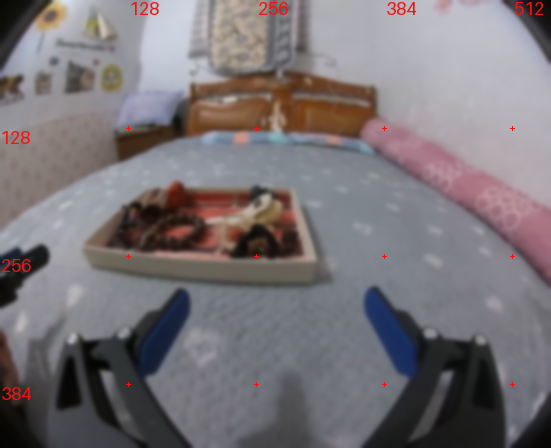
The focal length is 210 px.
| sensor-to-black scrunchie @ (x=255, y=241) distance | 280 millimetres |
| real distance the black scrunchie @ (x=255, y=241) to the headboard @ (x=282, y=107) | 1748 millimetres |
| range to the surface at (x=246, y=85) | 1658 millimetres |
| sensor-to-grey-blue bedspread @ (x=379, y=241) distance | 325 millimetres |
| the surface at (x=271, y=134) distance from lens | 1408 millimetres |
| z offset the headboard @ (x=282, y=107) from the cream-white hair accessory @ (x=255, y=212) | 1331 millimetres |
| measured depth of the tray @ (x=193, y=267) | 224 millimetres |
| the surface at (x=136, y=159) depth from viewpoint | 926 millimetres |
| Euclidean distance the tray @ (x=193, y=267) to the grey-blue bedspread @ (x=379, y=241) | 285 millimetres |
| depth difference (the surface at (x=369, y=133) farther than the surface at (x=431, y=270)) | 1187 millimetres |
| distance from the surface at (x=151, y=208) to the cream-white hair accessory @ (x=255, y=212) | 187 millimetres |
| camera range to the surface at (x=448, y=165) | 676 millimetres |
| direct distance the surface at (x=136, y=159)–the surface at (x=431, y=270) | 1270 millimetres |
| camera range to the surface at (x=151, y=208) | 326 millimetres |
